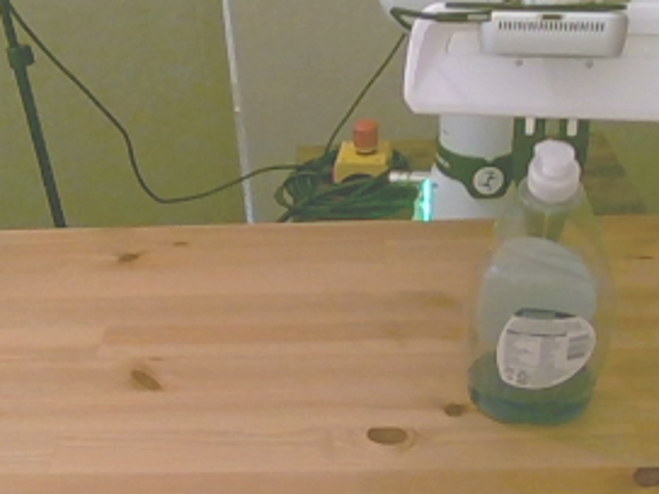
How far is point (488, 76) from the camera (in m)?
0.630
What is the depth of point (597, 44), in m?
0.608
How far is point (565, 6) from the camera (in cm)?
59.3
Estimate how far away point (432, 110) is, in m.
0.647
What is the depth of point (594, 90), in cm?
61.3
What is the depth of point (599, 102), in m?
0.614
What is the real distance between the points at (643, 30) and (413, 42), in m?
0.146
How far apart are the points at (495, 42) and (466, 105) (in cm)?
4.4
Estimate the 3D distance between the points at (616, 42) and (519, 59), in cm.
6.1
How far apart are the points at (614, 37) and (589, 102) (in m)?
0.043
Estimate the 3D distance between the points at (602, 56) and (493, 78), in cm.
7.0
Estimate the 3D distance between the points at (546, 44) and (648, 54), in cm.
6.4
